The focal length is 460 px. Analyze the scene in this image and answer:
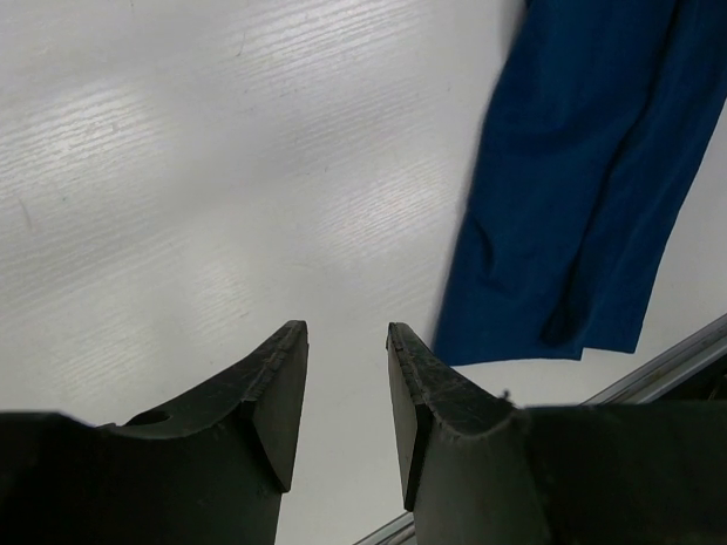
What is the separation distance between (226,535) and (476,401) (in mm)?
47

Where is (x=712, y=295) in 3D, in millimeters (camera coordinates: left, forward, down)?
(-317, 411, 21)

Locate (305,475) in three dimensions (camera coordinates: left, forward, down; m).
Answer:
(0.040, 0.315, 0.141)

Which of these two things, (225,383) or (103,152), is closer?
(225,383)

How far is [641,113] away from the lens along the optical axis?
31.3cm

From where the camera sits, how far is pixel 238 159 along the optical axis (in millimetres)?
238

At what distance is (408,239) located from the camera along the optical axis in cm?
28.6

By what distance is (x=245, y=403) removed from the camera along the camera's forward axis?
82 mm

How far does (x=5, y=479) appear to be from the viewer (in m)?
0.03

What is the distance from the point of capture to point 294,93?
237mm

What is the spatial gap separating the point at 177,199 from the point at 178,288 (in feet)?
0.16

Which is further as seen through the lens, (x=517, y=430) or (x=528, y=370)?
(x=528, y=370)

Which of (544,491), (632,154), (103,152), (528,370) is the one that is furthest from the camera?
(528,370)

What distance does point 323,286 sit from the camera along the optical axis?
0.906 feet

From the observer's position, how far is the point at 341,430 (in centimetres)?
31.4

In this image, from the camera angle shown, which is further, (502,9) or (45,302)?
(502,9)

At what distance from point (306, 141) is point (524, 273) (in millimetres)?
173

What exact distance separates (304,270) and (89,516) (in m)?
0.23

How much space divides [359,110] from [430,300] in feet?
0.42

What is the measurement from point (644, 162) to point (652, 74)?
0.191 ft

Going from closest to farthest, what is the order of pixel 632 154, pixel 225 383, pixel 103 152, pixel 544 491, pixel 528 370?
1. pixel 544 491
2. pixel 225 383
3. pixel 103 152
4. pixel 632 154
5. pixel 528 370

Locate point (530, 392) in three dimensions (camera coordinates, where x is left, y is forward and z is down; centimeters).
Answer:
(-13.4, 36.5, 9.6)

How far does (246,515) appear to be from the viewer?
3.21 inches
